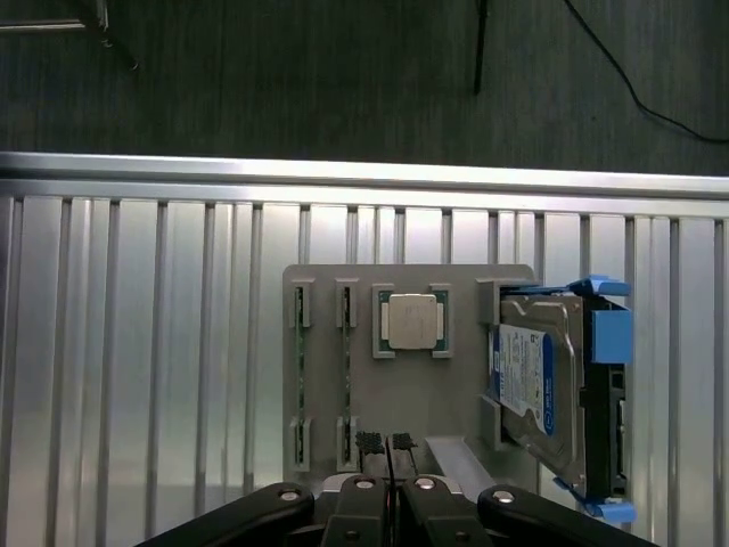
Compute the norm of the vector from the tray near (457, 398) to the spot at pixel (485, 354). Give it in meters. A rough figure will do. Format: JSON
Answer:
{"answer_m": 0.04}
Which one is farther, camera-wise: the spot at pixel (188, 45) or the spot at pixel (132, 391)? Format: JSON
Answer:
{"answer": "spot at pixel (188, 45)"}
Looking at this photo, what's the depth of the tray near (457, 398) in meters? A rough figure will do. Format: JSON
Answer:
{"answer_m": 0.37}
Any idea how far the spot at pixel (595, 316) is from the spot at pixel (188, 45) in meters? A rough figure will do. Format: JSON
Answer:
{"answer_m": 1.37}
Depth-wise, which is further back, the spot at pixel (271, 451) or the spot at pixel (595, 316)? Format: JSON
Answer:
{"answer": "spot at pixel (271, 451)"}
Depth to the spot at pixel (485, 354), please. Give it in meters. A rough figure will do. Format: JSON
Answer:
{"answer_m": 0.37}
